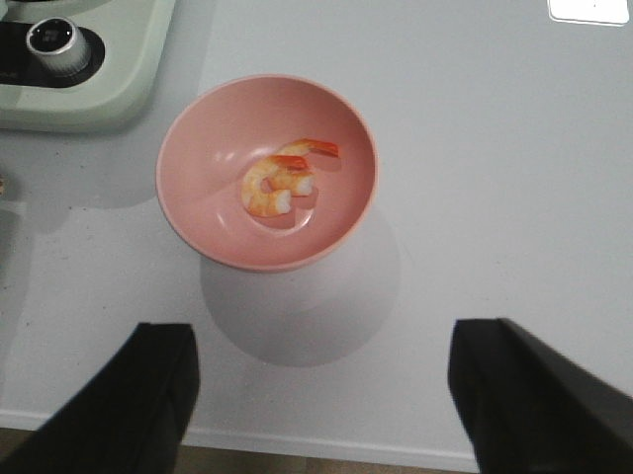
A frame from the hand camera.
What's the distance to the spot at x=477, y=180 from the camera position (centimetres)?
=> In camera coordinates, the spot at x=477, y=180 has a depth of 35.4 centimetres.
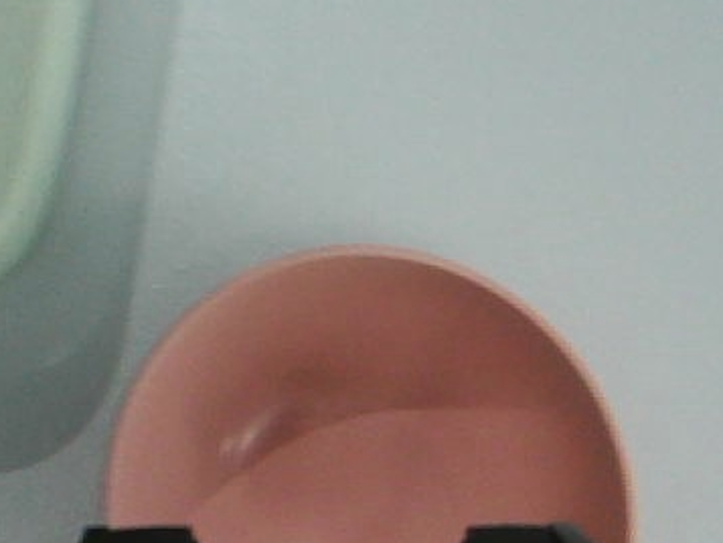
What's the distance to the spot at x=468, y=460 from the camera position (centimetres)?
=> In camera coordinates, the spot at x=468, y=460 has a depth of 29.2 centimetres.
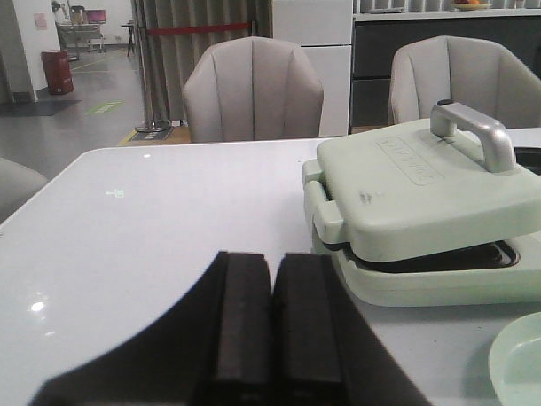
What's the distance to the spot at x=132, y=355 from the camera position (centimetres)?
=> In camera coordinates, the spot at x=132, y=355 has a depth of 7.2 centimetres.
